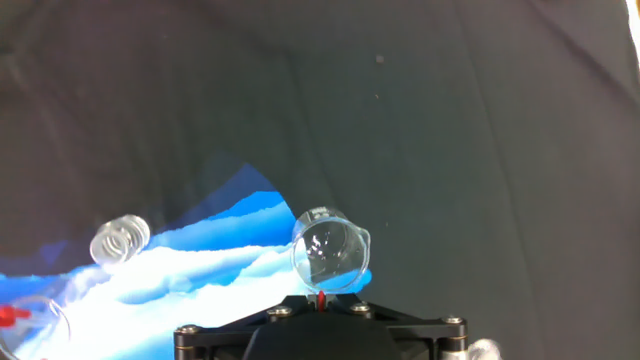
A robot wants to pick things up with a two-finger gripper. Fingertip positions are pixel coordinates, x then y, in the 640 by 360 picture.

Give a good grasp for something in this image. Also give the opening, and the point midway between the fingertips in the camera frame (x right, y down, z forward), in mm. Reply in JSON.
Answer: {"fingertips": [[100, 215], [138, 263]], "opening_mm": 65, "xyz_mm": [-220, 57, 488]}

